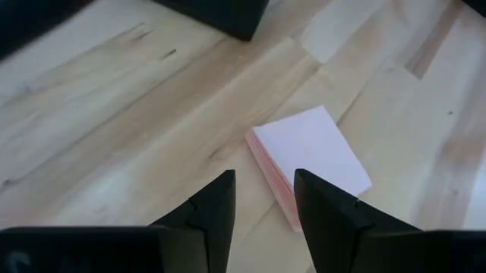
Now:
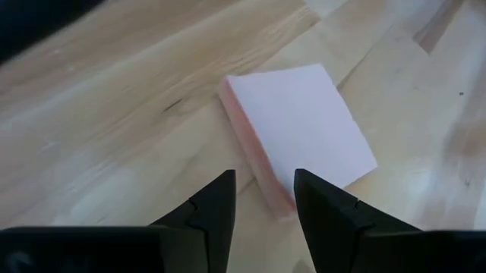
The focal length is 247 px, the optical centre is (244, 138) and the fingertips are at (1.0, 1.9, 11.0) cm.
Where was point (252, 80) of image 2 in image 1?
[270, 129]
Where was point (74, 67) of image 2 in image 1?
[147, 133]
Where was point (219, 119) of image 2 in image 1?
[248, 160]
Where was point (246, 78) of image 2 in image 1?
[266, 128]
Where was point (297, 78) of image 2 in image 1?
[304, 122]
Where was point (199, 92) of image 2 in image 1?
[231, 140]
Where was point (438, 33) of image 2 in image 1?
[429, 58]
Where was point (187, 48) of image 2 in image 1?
[220, 107]
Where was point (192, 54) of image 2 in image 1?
[224, 112]
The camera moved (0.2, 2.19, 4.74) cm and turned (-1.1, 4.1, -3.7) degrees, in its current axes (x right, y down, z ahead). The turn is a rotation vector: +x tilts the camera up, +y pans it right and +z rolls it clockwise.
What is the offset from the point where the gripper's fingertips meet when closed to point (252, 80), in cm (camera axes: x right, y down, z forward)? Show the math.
Same point in image 1: (270, 129)
Lens distortion: small
With the camera's turn undone = (270, 129) rotated by (1.1, -4.1, 3.7) degrees = (253, 125)
Shift in y = 125 - 80 = 45 px
Pixels from centre = 125 - 138 = -13 px
Depth = (focal length × move down - pixels from centre × move ahead) / shift = (247 × 2.19 - (-13) × 4.74) / 45 = (540.93 - (-61.62)) / 45 = 602.55 / 45 = 13.4 cm
Right of the camera = (x - centre x) × depth / focal length = (252 - 244) × 13.4 / 247 = 0.4 cm
Down from the camera = (y - centre y) × depth / focal length = (80 - 138) × 13.4 / 247 = -3.1 cm
Offset = (right, down, depth) - fingertips = (0.4, -3.1, 13.4) - (1.0, 1.9, 11.0) = (-0.6, -5.0, 2.4) cm
Between the fingers? no
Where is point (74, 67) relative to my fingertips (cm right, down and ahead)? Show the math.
Same point in image 1: (147, 133)
Lens distortion: small
With the camera's turn undone = (147, 133) rotated by (1.1, -4.1, 3.7) degrees = (127, 121)
Shift in y = 121 - 67 = 54 px
Pixels from centre = 121 - 138 = -17 px
Depth = (focal length × move down - pixels from centre × move ahead) / shift = (247 × 2.19 - (-17) × 4.74) / 54 = (540.93 - (-80.58)) / 54 = 621.51 / 54 = 11.5 cm
Right of the camera ≈ -8.1 cm
Down from the camera ≈ -3.4 cm
Offset = (right, down, depth) - fingertips = (-8.1, -3.4, 11.5) - (1.0, 1.9, 11.0) = (-9.1, -5.3, 0.5) cm
Between the fingers? no
